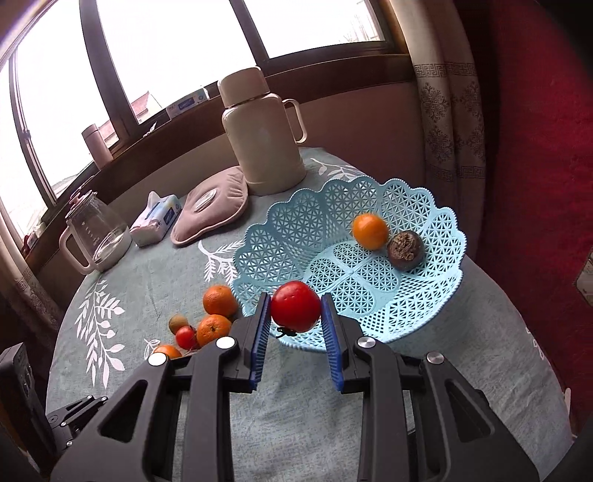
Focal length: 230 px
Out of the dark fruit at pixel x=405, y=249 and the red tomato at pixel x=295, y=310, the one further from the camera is the dark fruit.
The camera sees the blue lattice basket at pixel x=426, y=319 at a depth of 4.6 inches.
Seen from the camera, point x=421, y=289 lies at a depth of 6.9 inches.
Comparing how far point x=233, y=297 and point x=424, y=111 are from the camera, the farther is point x=424, y=111.
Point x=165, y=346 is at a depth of 7.7 inches.
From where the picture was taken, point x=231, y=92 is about 12.9 inches away.
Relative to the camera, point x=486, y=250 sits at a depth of 30.2 inches.
